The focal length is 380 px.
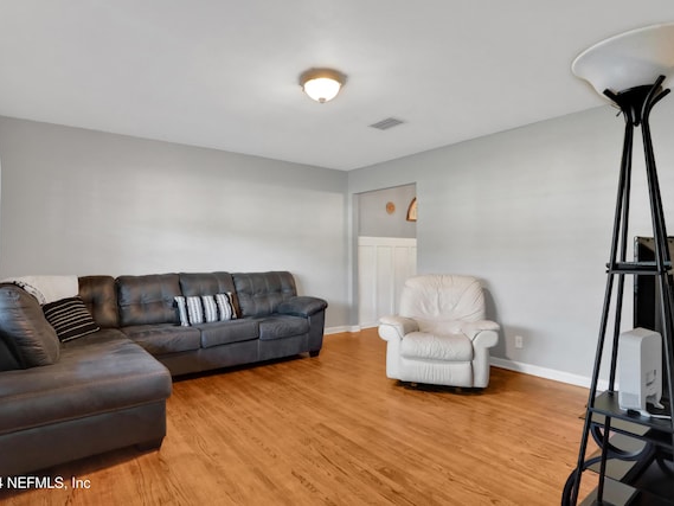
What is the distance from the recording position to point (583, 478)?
193 cm

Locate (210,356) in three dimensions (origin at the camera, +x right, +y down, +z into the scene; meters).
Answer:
(-1.19, 0.97, 3.60)

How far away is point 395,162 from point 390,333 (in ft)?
8.34

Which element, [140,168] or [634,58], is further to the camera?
[140,168]

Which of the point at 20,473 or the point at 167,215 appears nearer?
the point at 20,473

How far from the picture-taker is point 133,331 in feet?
11.3

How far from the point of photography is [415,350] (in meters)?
3.15

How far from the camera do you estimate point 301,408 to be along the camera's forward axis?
2.85 m

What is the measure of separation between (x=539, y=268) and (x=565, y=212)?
0.55 meters

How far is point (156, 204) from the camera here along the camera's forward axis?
13.7 feet

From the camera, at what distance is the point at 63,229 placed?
369 centimetres

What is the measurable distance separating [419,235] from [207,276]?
253cm

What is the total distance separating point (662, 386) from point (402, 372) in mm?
2138

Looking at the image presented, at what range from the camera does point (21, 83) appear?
2778mm

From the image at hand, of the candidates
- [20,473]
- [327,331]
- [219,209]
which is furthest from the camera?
[327,331]

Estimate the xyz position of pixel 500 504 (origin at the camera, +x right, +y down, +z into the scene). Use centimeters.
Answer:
(75, 115, 175)

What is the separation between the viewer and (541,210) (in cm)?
356

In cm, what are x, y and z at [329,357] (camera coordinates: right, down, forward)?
(-8, 118, 431)

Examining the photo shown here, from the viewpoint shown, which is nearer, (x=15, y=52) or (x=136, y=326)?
(x=15, y=52)

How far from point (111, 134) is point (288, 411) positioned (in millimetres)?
3284

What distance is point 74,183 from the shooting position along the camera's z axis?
12.3 ft

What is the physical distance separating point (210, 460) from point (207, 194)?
3.11 m

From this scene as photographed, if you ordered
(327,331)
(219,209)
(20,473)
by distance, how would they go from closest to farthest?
(20,473) → (219,209) → (327,331)
